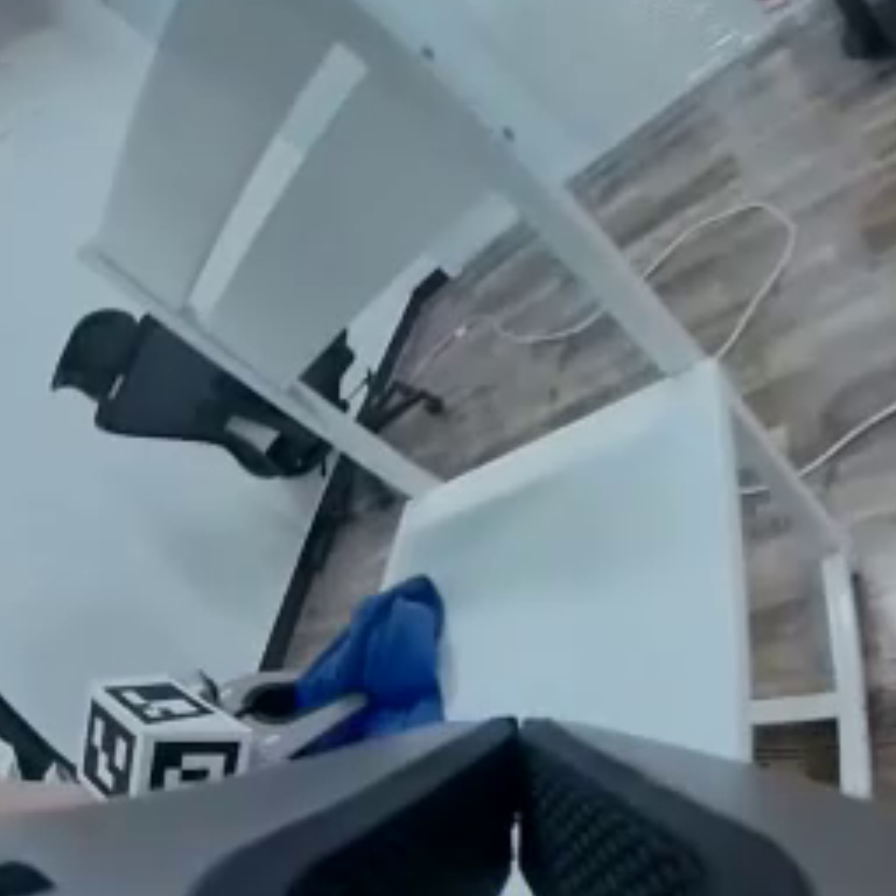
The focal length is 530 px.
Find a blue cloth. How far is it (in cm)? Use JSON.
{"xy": [383, 656], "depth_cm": 39.8}
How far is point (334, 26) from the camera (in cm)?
23.3
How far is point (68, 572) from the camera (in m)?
1.387
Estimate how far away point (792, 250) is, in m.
1.010
